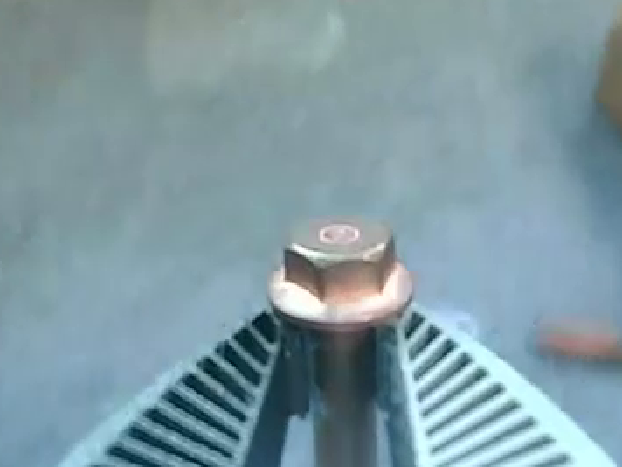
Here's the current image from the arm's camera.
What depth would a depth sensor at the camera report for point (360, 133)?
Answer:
about 0.353 metres
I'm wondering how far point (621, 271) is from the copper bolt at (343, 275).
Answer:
about 0.225 metres
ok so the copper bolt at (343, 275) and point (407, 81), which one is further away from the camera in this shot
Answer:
point (407, 81)
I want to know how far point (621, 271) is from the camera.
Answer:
about 0.302 metres
